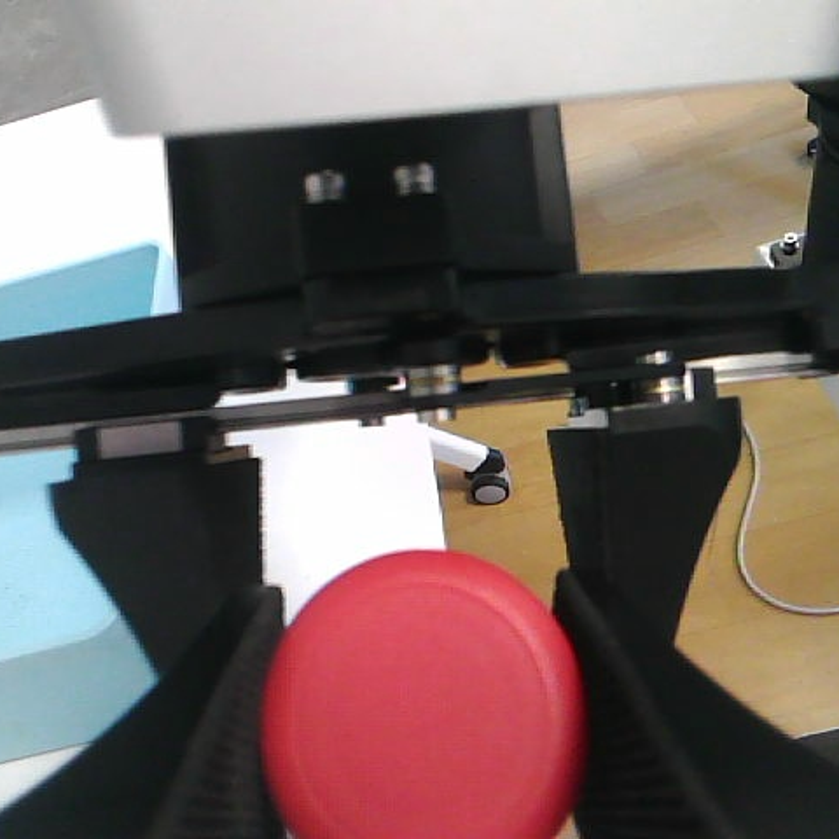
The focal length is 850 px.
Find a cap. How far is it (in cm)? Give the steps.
Pixel: (425, 714)
Opposite edges: (264, 693), (581, 693)
Apparent size = 581 - 264 = 317 px
Real size ≈ 3.3 cm
Distance from the camera = focal length × real size / apparent size = 850 × 3.3 / 317 = 8.8 cm
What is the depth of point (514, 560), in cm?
126.6
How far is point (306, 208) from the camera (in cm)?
11.5
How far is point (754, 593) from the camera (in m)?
1.130
